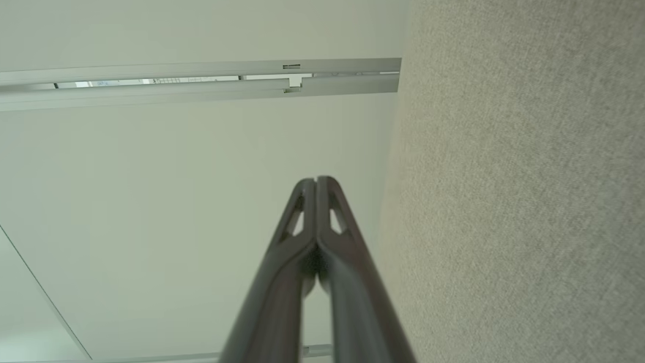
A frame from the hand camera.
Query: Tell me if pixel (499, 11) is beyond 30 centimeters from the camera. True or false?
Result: false
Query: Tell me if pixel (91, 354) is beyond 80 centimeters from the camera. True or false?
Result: true
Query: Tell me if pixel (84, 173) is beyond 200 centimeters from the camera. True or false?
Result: false
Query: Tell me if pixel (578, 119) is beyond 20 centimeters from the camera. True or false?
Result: false
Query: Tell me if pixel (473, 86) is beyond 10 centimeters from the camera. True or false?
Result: true
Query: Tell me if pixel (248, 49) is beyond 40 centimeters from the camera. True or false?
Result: true
